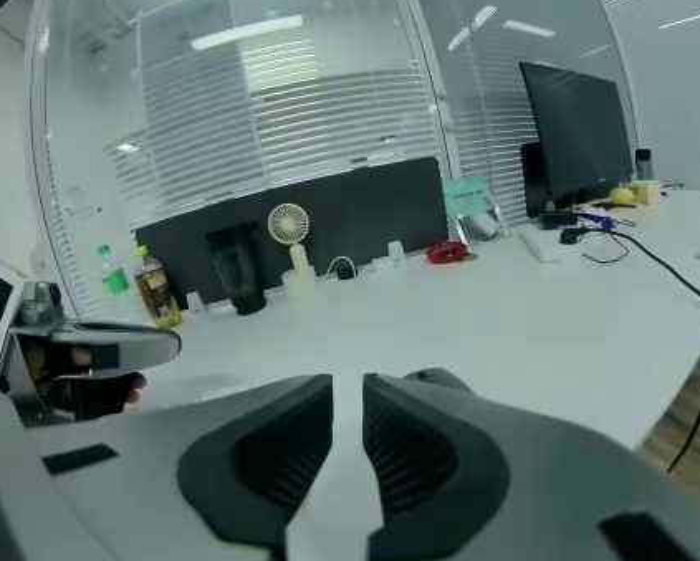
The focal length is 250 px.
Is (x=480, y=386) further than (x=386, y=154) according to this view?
No

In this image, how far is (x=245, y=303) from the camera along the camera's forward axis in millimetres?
524

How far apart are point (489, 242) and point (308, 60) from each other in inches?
27.00

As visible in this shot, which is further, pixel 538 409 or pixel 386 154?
pixel 386 154

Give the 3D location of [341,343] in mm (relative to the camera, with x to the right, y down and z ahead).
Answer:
(-12, 95, 373)

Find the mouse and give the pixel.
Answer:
(436,381)

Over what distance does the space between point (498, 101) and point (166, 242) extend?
1.026 m

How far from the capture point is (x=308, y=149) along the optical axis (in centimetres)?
58.6

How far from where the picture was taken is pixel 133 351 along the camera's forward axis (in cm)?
15.9

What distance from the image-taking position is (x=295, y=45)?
0.492 metres

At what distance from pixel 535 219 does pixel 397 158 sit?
0.499m

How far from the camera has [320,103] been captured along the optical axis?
0.554 m

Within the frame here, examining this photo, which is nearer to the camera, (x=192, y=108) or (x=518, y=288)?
(x=518, y=288)

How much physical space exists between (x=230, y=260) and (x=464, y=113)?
28.77 inches

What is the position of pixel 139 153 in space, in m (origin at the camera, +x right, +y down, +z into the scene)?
(-0.573, -0.333, 0.504)

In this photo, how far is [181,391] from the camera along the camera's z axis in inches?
12.58

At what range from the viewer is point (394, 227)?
620 millimetres

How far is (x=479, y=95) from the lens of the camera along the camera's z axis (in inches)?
22.81
